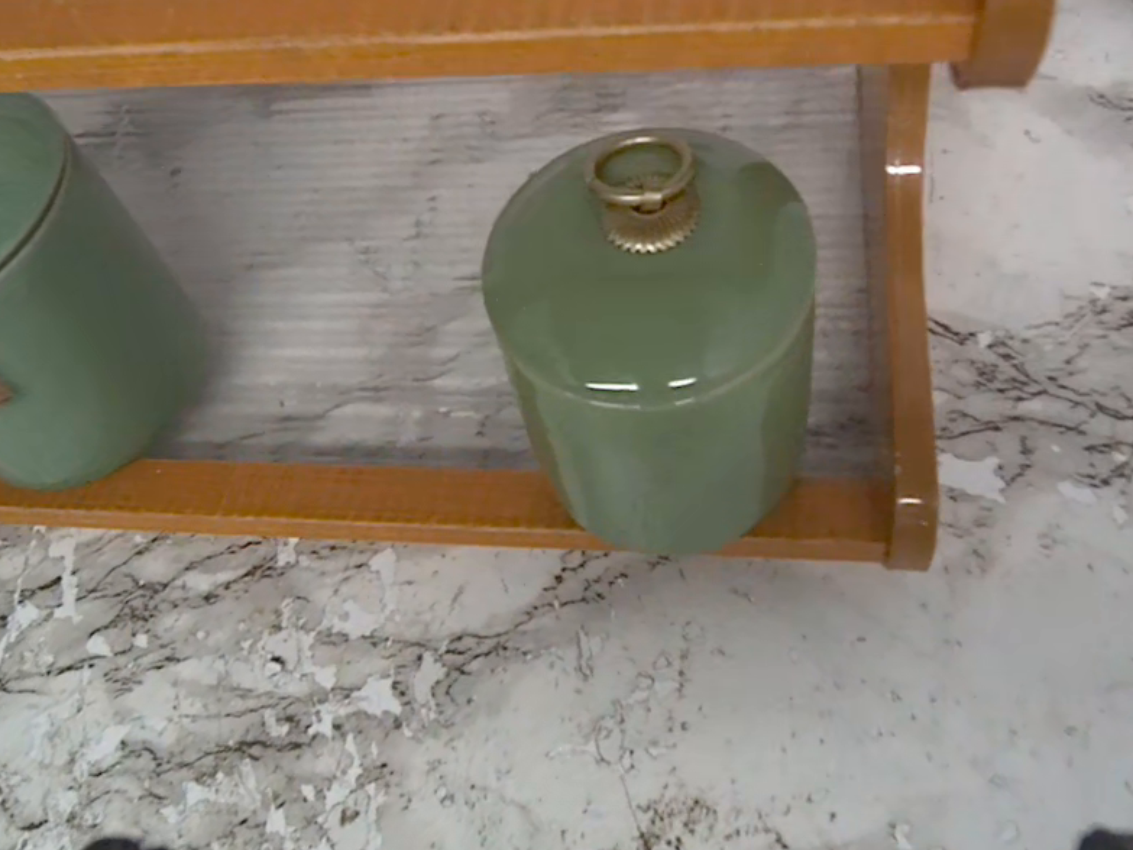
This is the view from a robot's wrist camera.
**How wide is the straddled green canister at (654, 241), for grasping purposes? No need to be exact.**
7 centimetres

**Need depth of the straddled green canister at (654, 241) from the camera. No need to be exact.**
21 centimetres

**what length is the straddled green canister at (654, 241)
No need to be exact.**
10 centimetres

